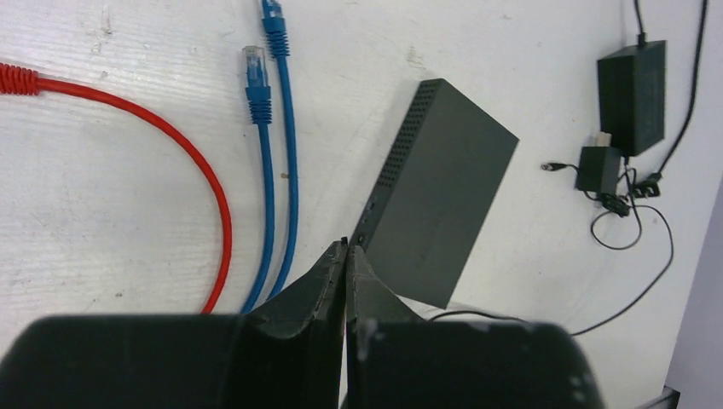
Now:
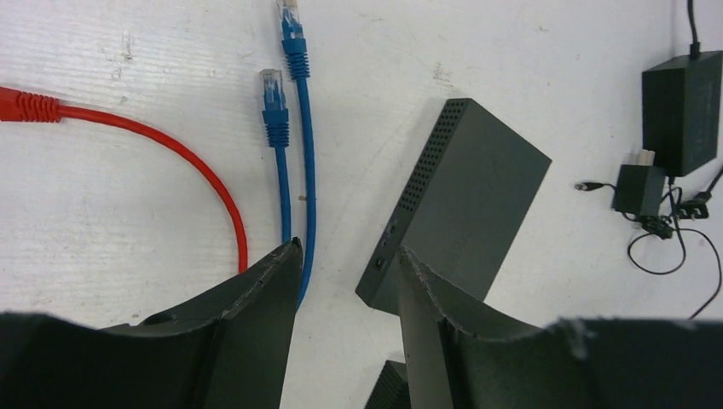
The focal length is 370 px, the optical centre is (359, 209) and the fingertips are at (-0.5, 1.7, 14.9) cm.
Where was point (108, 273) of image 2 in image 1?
[90, 251]
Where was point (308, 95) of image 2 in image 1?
[288, 73]
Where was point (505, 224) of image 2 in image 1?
[477, 202]
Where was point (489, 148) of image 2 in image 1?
[462, 127]
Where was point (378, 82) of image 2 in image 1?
[354, 63]
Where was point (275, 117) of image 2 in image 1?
[258, 94]
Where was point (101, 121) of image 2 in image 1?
[82, 95]
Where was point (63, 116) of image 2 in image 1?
[42, 89]
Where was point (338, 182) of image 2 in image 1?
[318, 161]
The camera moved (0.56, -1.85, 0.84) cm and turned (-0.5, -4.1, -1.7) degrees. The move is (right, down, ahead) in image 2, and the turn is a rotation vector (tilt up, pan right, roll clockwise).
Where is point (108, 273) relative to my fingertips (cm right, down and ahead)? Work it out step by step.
In image 1: (90, 251)
Lens distortion: small
With the camera's turn undone = (90, 251) rotated by (0.5, 4.1, 1.7) degrees = (128, 239)
Parallax in y = 239 - 273 = -34 px
Pixels from centre = 239 - 209 = 30 px
Depth = (focal length × move down - pixels from centre × move ahead) / parallax = (370 × (-1.85) - 30 × 0.84) / (-34) = (-684.5 - 25.2) / (-34) = -709.7 / (-34) = 20.9 cm
Right of the camera ≈ -14.4 cm
Down from the camera ≈ 3.7 cm
Offset = (right, down, depth) - fingertips = (-14.4, 3.7, 20.9) - (-0.5, 1.7, 14.9) = (-13.9, 2.0, 6.0) cm
Between the fingers? no
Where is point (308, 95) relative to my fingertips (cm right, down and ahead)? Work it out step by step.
In image 1: (288, 73)
Lens distortion: small
With the camera's turn undone = (288, 73) rotated by (0.5, 4.1, 1.7) degrees = (319, 69)
Parallax in y = 69 - 95 = -26 px
Pixels from centre = 69 - 209 = -140 px
Depth = (focal length × move down - pixels from centre × move ahead) / parallax = (370 × (-1.85) - (-140) × 0.84) / (-26) = (-684.5 - (-117.6)) / (-26) = -566.9 / (-26) = 21.8 cm
Right of the camera = (x - centre x) × depth / focal length = (308 - 359) × 21.8 / 370 = -3.0 cm
Down from the camera = (y - centre y) × depth / focal length = (95 - 209) × 21.8 / 370 = -6.7 cm
Offset = (right, down, depth) - fingertips = (-3.0, -6.7, 21.8) - (-0.5, 1.7, 14.9) = (-2.5, -8.4, 6.9) cm
Between the fingers? no
